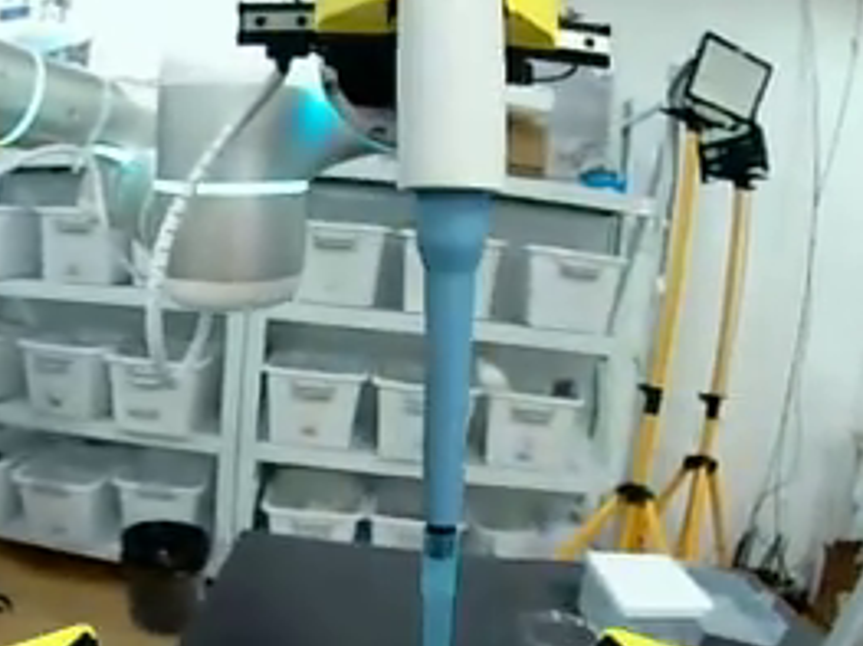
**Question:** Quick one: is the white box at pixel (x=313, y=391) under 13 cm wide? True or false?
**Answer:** false

